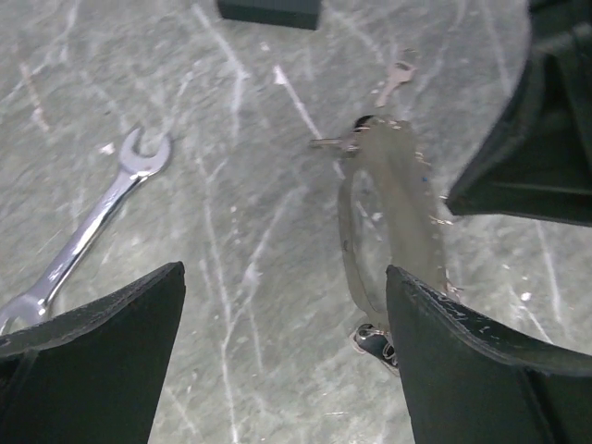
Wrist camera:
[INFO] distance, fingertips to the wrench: 30.6 centimetres
